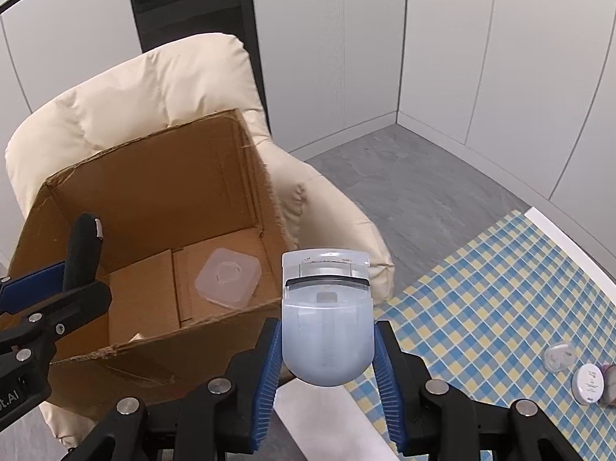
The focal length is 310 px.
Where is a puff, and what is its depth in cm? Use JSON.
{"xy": [83, 254], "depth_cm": 12.0}
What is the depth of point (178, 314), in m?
0.406
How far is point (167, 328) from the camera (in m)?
0.389
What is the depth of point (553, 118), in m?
0.840
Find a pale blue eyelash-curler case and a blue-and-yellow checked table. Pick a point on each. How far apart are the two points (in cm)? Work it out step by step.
Pale blue eyelash-curler case: pixel (325, 319), depth ≈ 11.5 cm
Blue-and-yellow checked table: pixel (497, 314), depth ≈ 35.3 cm
Gap in the image plane ≈ 23.6 cm
Depth gap = 35.3 - 11.5 = 23.8 cm
Straight-line distance = √(gap in the image plane² + depth gap²) = √(23.6² + 23.8²) = 33.5 cm
